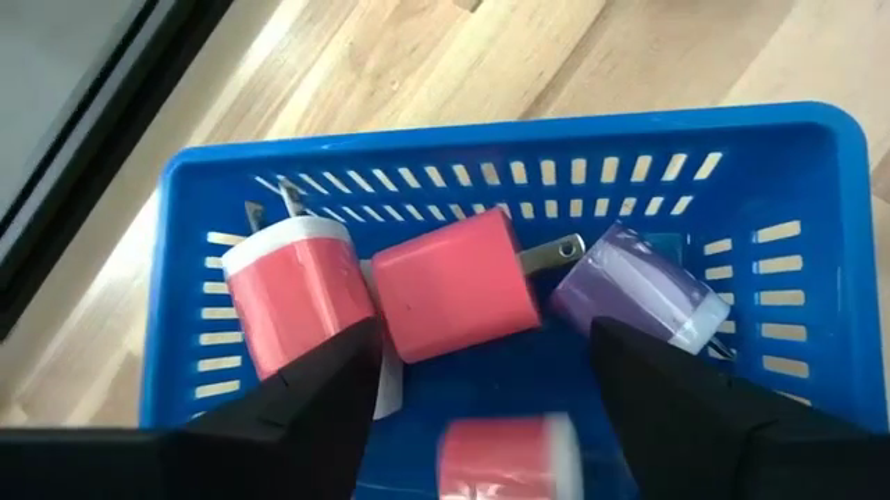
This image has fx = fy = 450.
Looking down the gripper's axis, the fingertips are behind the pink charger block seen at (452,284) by 1.0 cm.
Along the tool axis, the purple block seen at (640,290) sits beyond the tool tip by 0.6 cm.
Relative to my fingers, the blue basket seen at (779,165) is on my right.
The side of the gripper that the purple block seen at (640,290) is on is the right.
